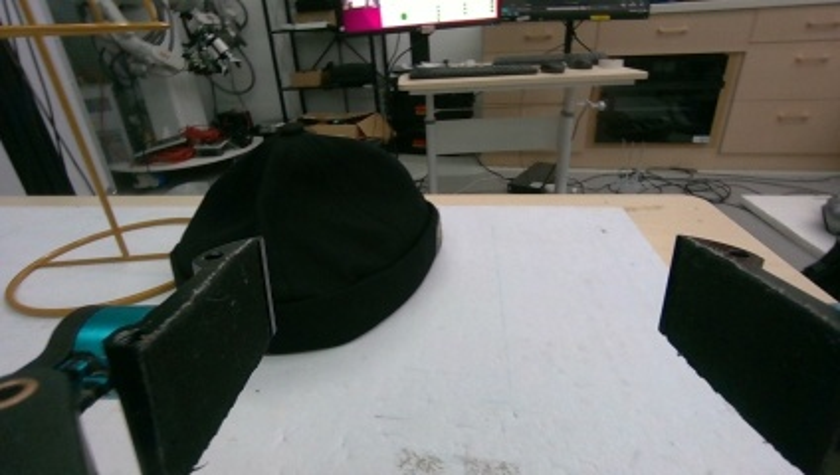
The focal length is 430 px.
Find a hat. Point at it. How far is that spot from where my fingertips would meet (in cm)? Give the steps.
Where the fingertips would meet: at (453, 261), depth ≈ 11.2 cm
Hat: at (319, 192), depth ≈ 28.3 cm
Ahead = object depth - fingertip depth = 28.3 - 11.2 = 17.1 cm
Right of the fingertips ≈ -7.4 cm
Down from the fingertips ≈ -3.5 cm
Straight-line distance = √(ahead² + right² + down²) = √(17.1² + (-7.4)² + (-3.5)²) = 19.0 cm
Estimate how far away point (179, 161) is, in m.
2.672
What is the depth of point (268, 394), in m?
0.221
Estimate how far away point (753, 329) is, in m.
0.071
